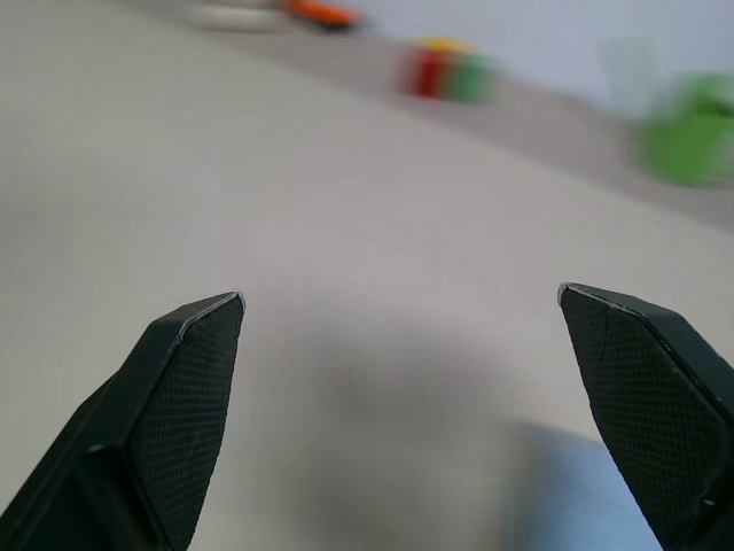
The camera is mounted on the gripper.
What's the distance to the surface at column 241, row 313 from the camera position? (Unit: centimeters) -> Its depth is about 10.3 centimeters.
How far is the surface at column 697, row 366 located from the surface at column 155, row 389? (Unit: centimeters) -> Estimated: 7.7 centimeters.
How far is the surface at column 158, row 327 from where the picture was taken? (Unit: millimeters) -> Around 74 millimeters.
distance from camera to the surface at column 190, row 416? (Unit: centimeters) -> Looks like 7.2 centimeters.
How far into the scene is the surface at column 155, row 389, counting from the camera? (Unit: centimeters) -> That's 6.3 centimeters.
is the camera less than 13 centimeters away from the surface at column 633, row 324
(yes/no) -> yes
